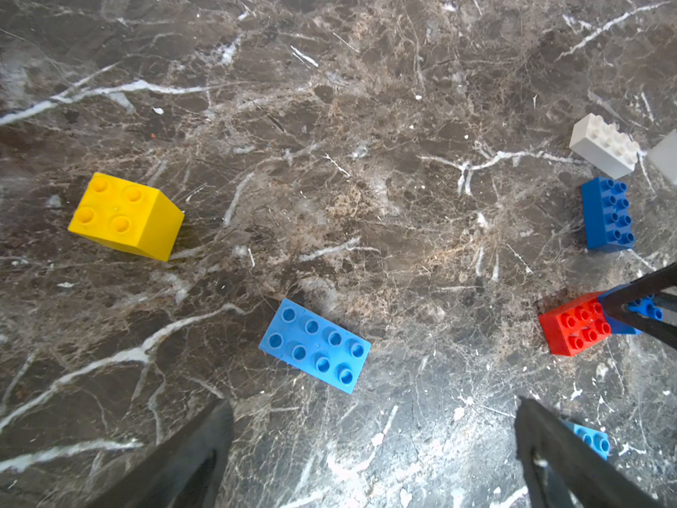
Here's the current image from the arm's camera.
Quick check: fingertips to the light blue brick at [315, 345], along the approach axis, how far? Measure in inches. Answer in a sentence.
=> Along the tool axis, the light blue brick at [315, 345] sits beyond the tool tip by 2.8 inches.
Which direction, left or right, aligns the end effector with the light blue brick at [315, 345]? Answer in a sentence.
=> The light blue brick at [315, 345] lies to the gripper's left.
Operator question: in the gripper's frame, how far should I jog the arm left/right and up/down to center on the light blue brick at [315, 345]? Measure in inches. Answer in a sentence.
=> Aligning the claw with the light blue brick at [315, 345] in the gripper's own frame takes 1.4 inches to the left and 1.5 inches down.
